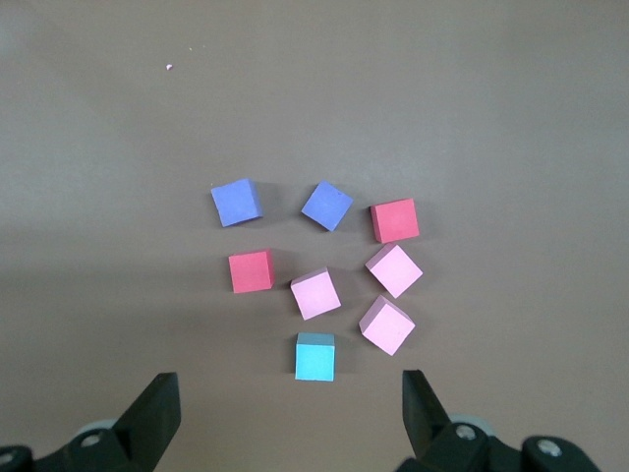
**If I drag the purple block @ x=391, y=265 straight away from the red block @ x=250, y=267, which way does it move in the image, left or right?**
Right

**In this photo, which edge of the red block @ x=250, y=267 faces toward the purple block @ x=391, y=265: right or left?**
Right

